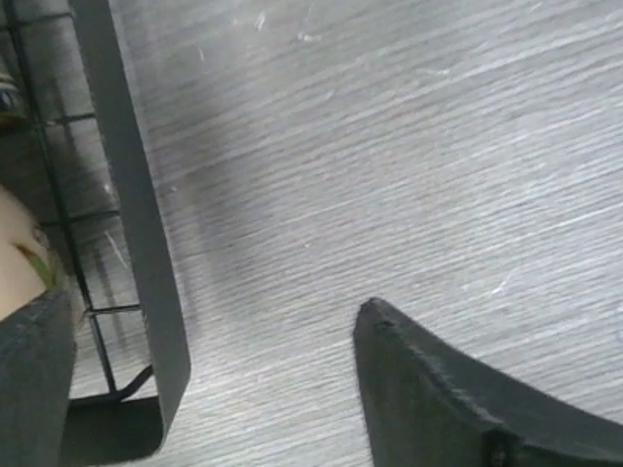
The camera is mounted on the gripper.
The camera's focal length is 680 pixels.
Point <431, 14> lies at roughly 10.0 in from the camera.
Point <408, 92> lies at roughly 10.2 in from the camera.
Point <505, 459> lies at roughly 3.0 in from the camera.
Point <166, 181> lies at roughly 10.2 in from the camera.
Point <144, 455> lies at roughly 7.9 in from the camera.
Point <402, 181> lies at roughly 10.4 in from the camera.
